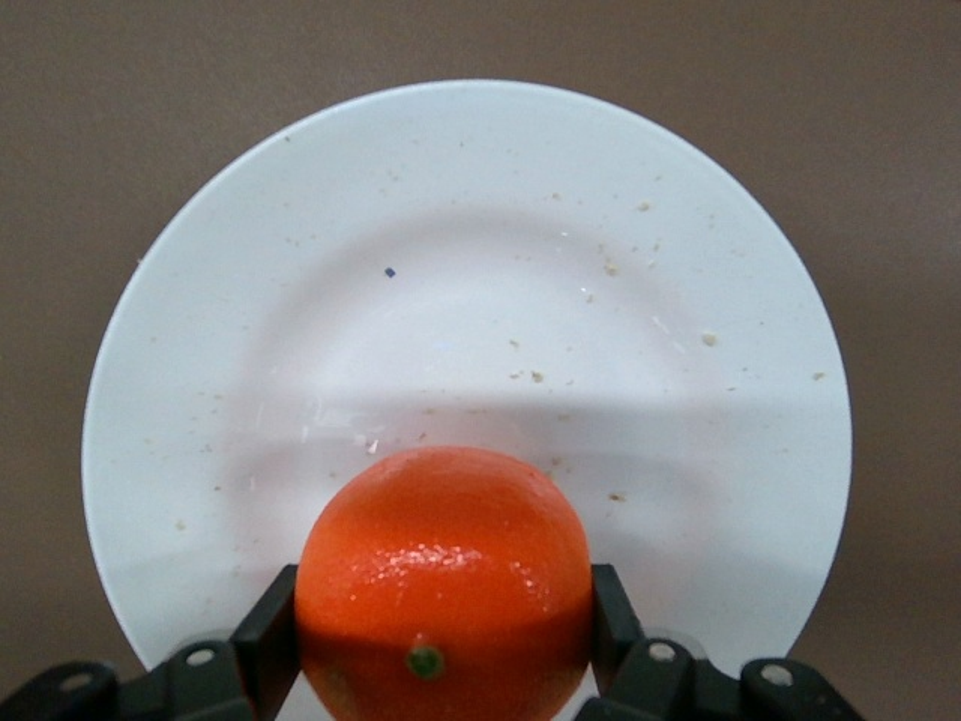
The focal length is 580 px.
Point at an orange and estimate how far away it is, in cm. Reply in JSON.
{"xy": [442, 597], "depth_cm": 11.9}
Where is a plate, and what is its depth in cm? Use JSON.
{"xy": [505, 266], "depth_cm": 18.8}
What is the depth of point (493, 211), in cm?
17.7
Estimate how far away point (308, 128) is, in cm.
15.3
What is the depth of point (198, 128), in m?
0.184
